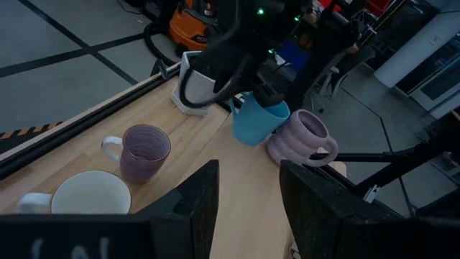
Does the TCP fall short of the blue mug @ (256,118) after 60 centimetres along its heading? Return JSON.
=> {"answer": false}
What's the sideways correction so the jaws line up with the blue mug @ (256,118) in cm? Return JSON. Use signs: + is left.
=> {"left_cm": -3.6}
